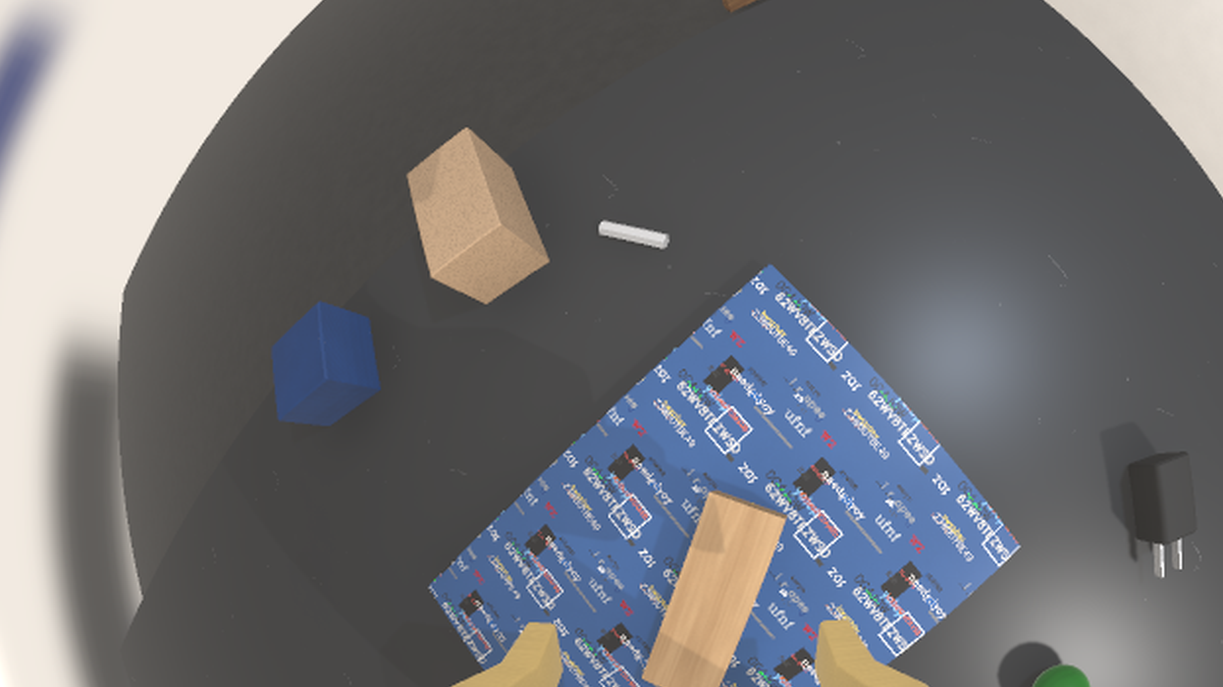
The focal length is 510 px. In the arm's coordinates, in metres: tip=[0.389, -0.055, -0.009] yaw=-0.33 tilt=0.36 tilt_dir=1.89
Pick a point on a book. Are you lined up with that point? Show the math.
Book: pixel (756, 442)
Where the gripper would land: (723, 600)
Gap right in the image ≈ 0.012 m
Gap up in the image ≈ 0.063 m
Image right, in the arm's axes = (cos(yaw), sin(yaw)) = (cos(-0.33), sin(-0.33)) = (0.946, -0.324)
Image up, in the arm's axes = (-sin(yaw), cos(yaw)) = (0.324, 0.946)
Move = gap right × image right + gap up × image up = 0.012 × (0.946, -0.324) + 0.063 × (0.324, 0.946) = (0.032, 0.056) m
Goal = tip + move = (0.389, -0.055) + (0.032, 0.056) = (0.421, 0.001) m
Distance to move = √(0.032² + 0.056²) = 0.064 m
Lined up (within 0.02 m)? 0.064 ≥ 0.02, so no
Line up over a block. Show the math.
Block: pixel (713, 595)
Where the gripper would land: (723, 600)
Gap right in the image ≈ -0.005 m
Gap up in the image ≈ 0.002 m
Image right, in the arm's axes = (cos(yaw), sin(yaw)) = (cos(-0.33), sin(-0.33)) = (0.946, -0.324)
Image up, in the arm's axes = (-sin(yaw), cos(yaw)) = (0.324, 0.946)
Move = gap right × image right + gap up × image up = -0.005 × (0.946, -0.324) + 0.002 × (0.324, 0.946) = (-0.004, 0.004) m
Goal = tip + move = (0.389, -0.055) + (-0.004, 0.004) = (0.385, -0.051) m
Distance to move = √((-0.004)² + 0.004²) = 0.006 m
Lined up to begin with (within 0.02 m)? 0.006 < 0.02, so yes
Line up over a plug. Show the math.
Plug: pixel (1163, 503)
Where the gripper would land: (723, 600)
Gap right in the image ≈ 0.199 m
Gap up in the image ≈ 0.028 m
Image right, in the arm's axes = (cos(yaw), sin(yaw)) = (cos(-0.33), sin(-0.33)) = (0.946, -0.324)
Image up, in the arm's axes = (-sin(yaw), cos(yaw)) = (0.324, 0.946)
Move = gap right × image right + gap up × image up = 0.199 × (0.946, -0.324) + 0.028 × (0.324, 0.946) = (0.197, -0.038) m
Goal = tip + move = (0.389, -0.055) + (0.197, -0.038) = (0.586, -0.093) m
Distance to move = √(0.197² + (-0.038)²) = 0.201 m
Lined up to begin with (within 0.02 m)? 0.201 ≥ 0.02, so no
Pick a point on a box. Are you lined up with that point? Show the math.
Box: pixel (474, 218)
Where the gripper would land: (723, 600)
Gap right in the image ≈ -0.111 m
Gap up in the image ≈ 0.170 m
Image right, in the arm's axes = (cos(yaw), sin(yaw)) = (cos(-0.33), sin(-0.33)) = (0.946, -0.324)
Image up, in the arm's axes = (-sin(yaw), cos(yaw)) = (0.324, 0.946)
Move = gap right × image right + gap up × image up = -0.111 × (0.946, -0.324) + 0.170 × (0.324, 0.946) = (-0.050, 0.197) m
Goal = tip + move = (0.389, -0.055) + (-0.050, 0.197) = (0.339, 0.142) m
Distance to move = √((-0.050)² + 0.197²) = 0.203 m
Lined up (within 0.02 m)? 0.203 ≥ 0.02, so no
